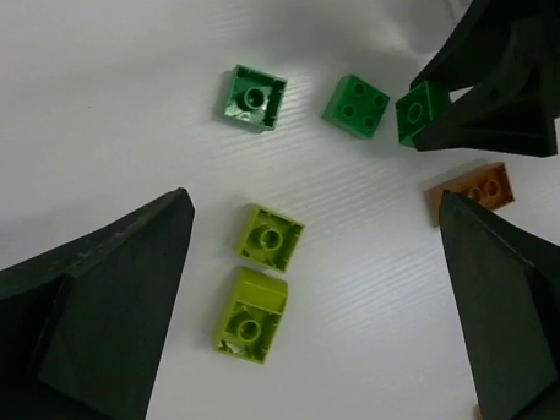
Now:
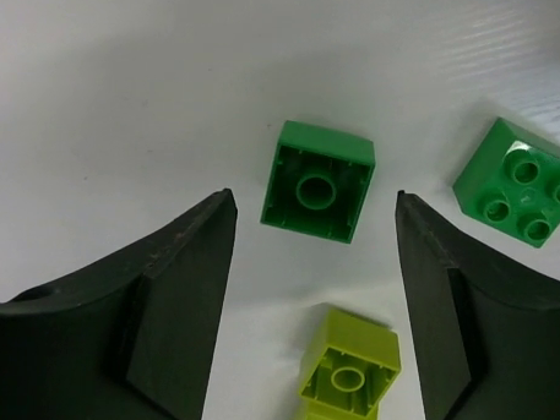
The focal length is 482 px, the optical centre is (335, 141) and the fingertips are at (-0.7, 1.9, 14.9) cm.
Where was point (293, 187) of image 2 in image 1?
[243, 93]
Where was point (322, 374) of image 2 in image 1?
[254, 234]
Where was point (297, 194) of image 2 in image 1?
[246, 97]
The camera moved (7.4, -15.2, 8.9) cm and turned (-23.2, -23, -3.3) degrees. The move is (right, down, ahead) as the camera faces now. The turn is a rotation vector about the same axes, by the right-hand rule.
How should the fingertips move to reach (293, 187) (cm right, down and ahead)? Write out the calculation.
In image 1: (243, 93)
Lens distortion: small
Corrected for the turn = (243, 93) rotated by (23.2, 23, 3.3) degrees = (453, -129)
Shift in y = -129 - 187 = -316 px
Pixels from centre = -129 - 141 = -270 px
Depth = (focal length * move down - pixels from centre * move ahead) / shift = (482 * (-15.2) - (-270) * 8.9) / (-316) = (-7326.4 - (-2403)) / (-316) = -4923.4 / (-316) = 15.6 cm
Right of the camera = (x - centre x) * depth / focal length = (293 - 335) * 15.6 / 482 = -1.4 cm
Down from the camera = (y - centre y) * depth / focal length = (187 - 141) * 15.6 / 482 = 1.5 cm
From the fingertips = (right, down, depth) - fingertips = (-1.4, 1.5, 15.6) - (-0.7, 1.9, 14.9) = (-0.7, -0.4, 0.7) cm
Between the fingers? maybe
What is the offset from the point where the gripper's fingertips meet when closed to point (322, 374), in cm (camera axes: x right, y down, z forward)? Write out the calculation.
In image 1: (254, 234)
Lens distortion: small
Corrected for the turn = (254, 234) rotated by (23.2, 23, 3.3) degrees = (454, 34)
Shift in y = 34 - 374 = -340 px
Pixels from centre = 34 - 141 = -107 px
Depth = (focal length * move down - pixels from centre * move ahead) / shift = (482 * (-15.2) - (-107) * 8.9) / (-340) = (-7326.4 - (-952.3)) / (-340) = -6374.1 / (-340) = 18.7 cm
Right of the camera = (x - centre x) * depth / focal length = (322 - 335) * 18.7 / 482 = -0.5 cm
Down from the camera = (y - centre y) * depth / focal length = (374 - 141) * 18.7 / 482 = 9.0 cm
From the fingertips = (right, down, depth) - fingertips = (-0.5, 9.0, 18.7) - (-0.7, 1.9, 14.9) = (0.2, 7.1, 3.8) cm
Between the fingers? no
